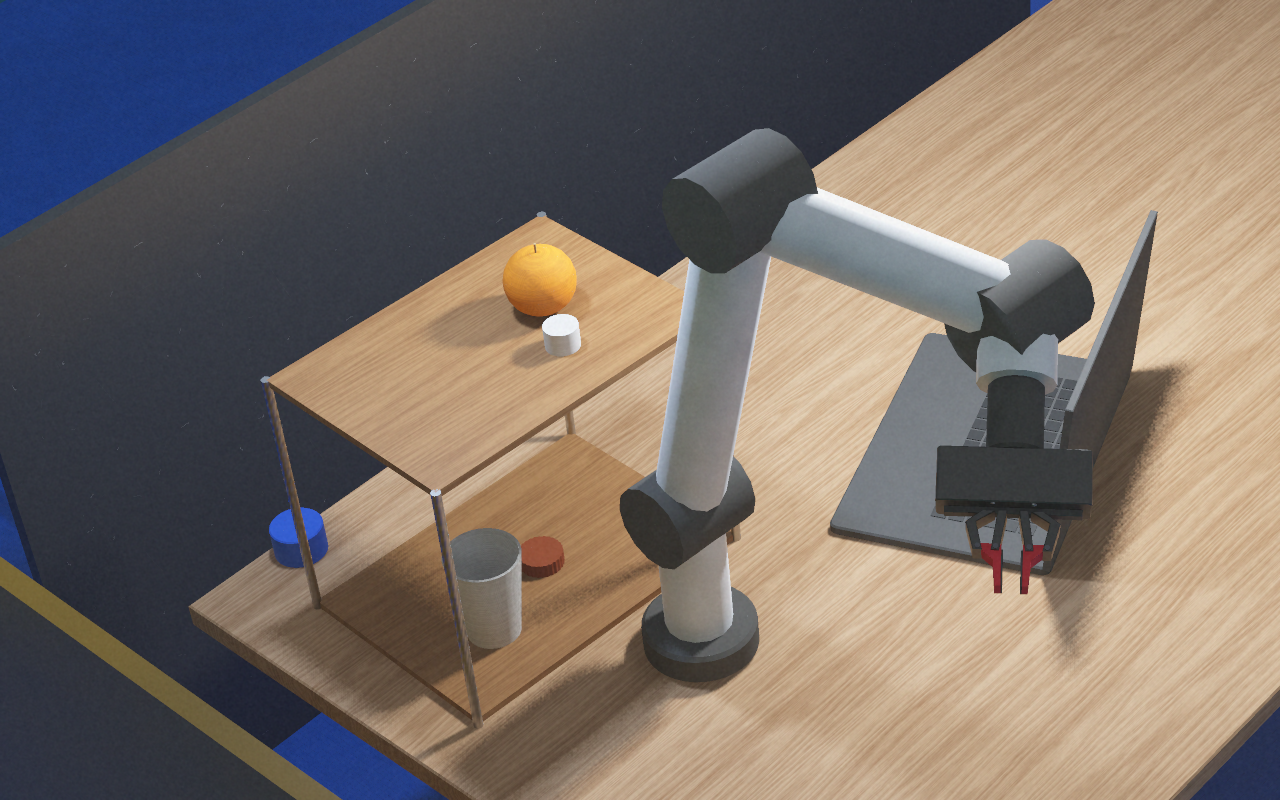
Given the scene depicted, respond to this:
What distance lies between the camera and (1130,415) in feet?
9.103

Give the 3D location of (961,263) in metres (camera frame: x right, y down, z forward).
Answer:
(0.274, -0.116, 2.145)

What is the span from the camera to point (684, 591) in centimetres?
246.5

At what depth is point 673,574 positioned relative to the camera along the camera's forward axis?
2456 millimetres

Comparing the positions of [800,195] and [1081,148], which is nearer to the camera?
[800,195]

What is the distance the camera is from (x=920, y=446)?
2.747 m

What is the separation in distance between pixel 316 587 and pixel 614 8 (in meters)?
1.008

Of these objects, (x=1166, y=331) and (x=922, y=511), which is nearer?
(x=922, y=511)

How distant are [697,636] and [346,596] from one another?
15.52 inches

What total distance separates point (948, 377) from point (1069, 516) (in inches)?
28.78

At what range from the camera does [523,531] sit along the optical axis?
270.1 centimetres

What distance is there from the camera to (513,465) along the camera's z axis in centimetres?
280.2

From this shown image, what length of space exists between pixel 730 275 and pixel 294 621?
0.742m

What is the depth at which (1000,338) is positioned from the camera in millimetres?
2152

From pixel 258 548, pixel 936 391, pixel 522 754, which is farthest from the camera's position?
pixel 258 548

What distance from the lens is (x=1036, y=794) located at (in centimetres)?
235.7

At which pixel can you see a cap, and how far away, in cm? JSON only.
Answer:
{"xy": [542, 556], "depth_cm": 264.3}

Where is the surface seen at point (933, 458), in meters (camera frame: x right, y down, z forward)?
(0.318, 0.063, 2.729)
